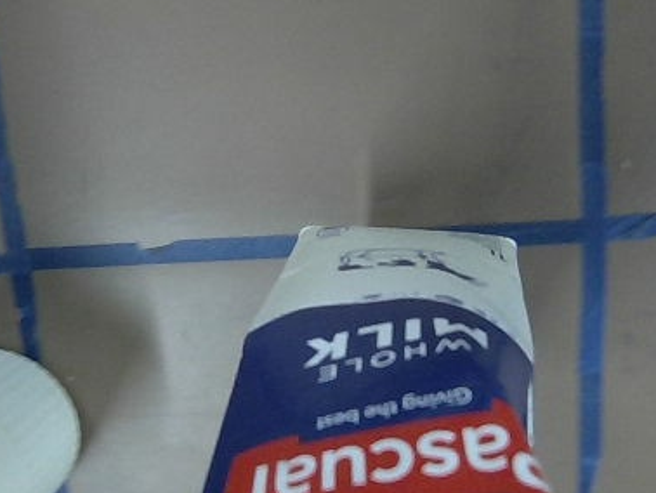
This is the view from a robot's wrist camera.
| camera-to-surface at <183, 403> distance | 0.358 meters |
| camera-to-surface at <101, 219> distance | 0.344 meters |
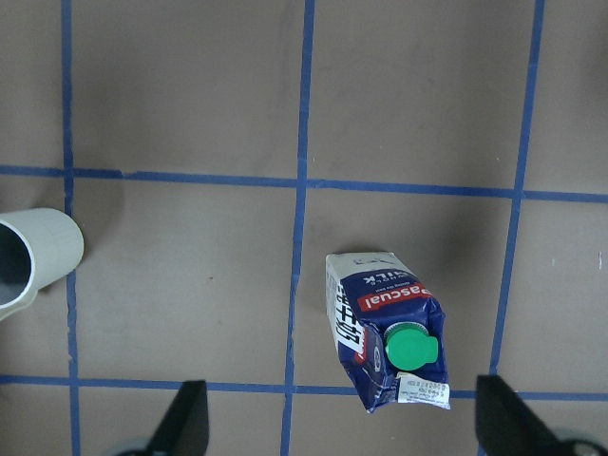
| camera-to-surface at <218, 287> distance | 0.489 meters |
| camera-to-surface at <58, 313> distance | 0.487 meters |
